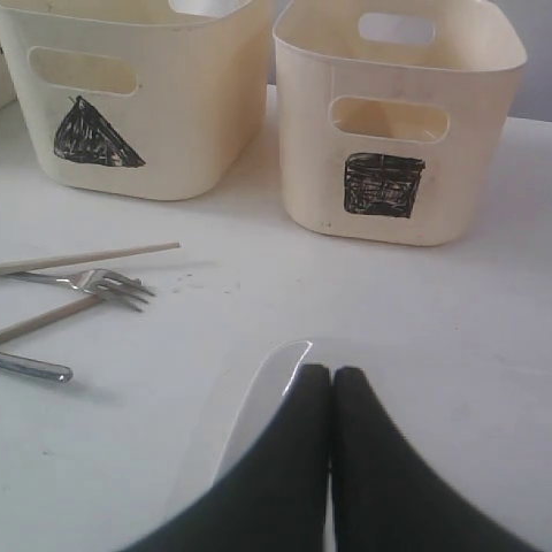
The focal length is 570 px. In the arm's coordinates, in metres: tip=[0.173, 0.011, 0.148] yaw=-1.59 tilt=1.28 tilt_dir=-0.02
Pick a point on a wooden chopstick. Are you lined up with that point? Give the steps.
Wooden chopstick: at (4, 269)
Going straight down, the gripper lands: below the image
Error right in the image ≈ -0.224 m
Error up in the image ≈ 0.236 m
Image right, in the arm's axes = (cos(yaw), sin(yaw)) = (cos(-1.59), sin(-1.59)) = (-0.019, -1.000)
Image up, in the arm's axes = (-sin(yaw), cos(yaw)) = (1.000, -0.019)
Move = error right × image right + error up × image up = -0.224 × (-0.019, -1.000) + 0.236 × (1.000, -0.019) = (0.240, 0.220) m
New position = tip + move = (0.173, 0.011) + (0.240, 0.220) = (0.413, 0.231) m
Length of the move = √(0.240² + 0.220²) = 0.326 m
Lined up (within 0.02 m)? 0.326 ≥ 0.02, so no
